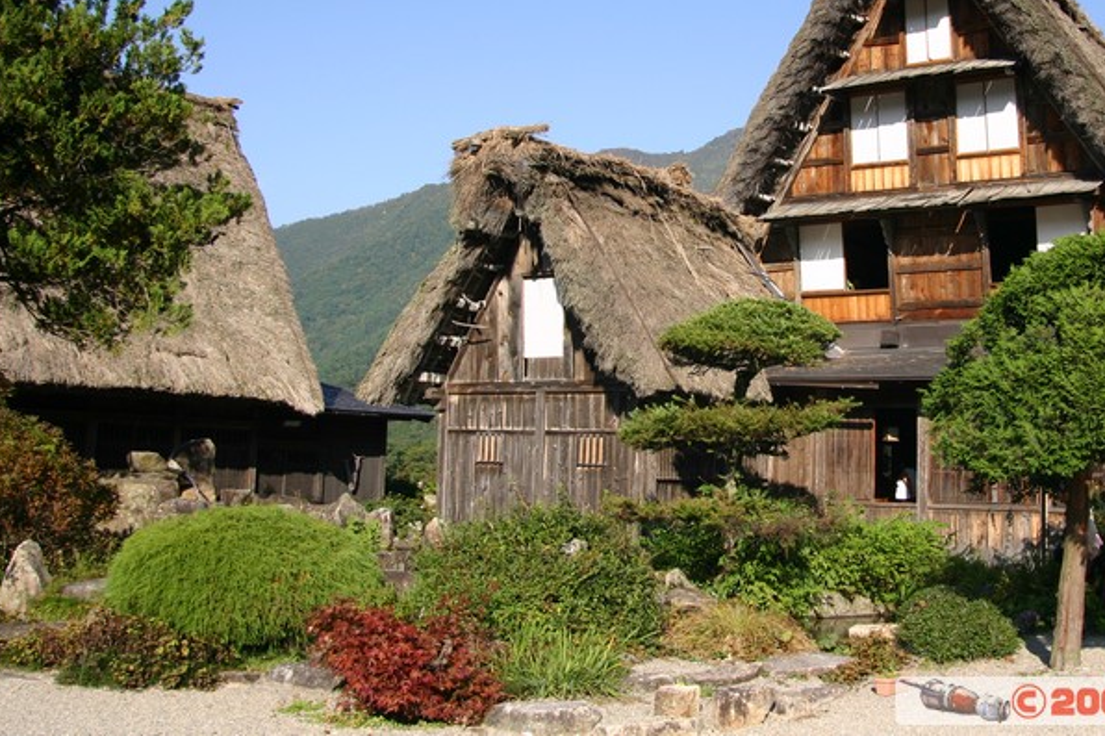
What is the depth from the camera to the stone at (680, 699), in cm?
971.9
